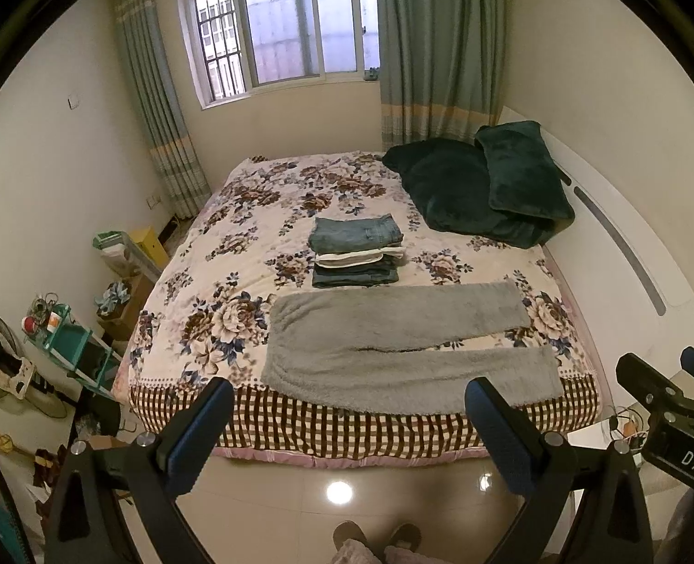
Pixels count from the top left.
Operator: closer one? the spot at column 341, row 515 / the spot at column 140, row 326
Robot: The spot at column 341, row 515.
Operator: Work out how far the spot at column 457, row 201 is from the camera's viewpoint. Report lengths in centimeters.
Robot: 112.8 cm.
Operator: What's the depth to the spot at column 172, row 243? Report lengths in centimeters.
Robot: 215.0 cm.
